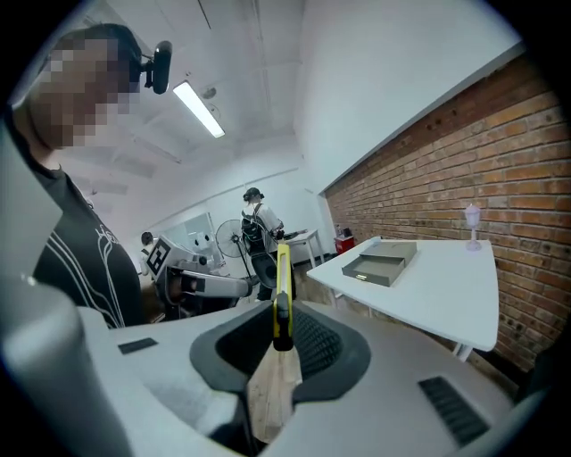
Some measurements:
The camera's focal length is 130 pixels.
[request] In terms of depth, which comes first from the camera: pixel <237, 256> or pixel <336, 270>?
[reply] Pixel <336, 270>.
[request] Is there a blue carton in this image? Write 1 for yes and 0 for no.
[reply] 0
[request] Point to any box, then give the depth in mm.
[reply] <383, 263>, 530 millimetres
